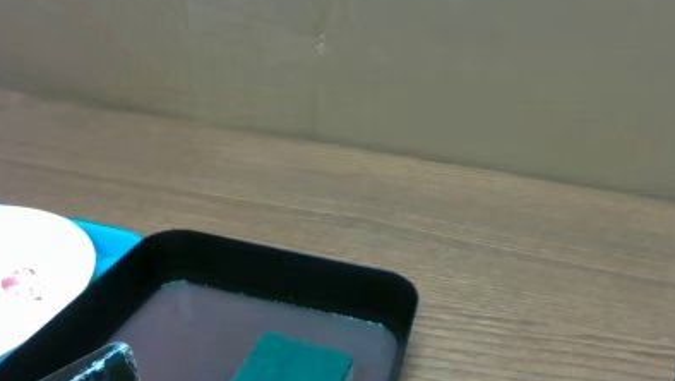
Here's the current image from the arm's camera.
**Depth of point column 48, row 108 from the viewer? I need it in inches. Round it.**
27 inches.

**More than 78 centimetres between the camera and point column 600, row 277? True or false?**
False.

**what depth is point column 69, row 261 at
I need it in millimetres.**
405 millimetres.

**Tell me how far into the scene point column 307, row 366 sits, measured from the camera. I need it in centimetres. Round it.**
30 centimetres.

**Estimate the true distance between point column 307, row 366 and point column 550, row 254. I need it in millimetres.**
258 millimetres.

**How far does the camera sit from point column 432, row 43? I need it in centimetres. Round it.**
57 centimetres.

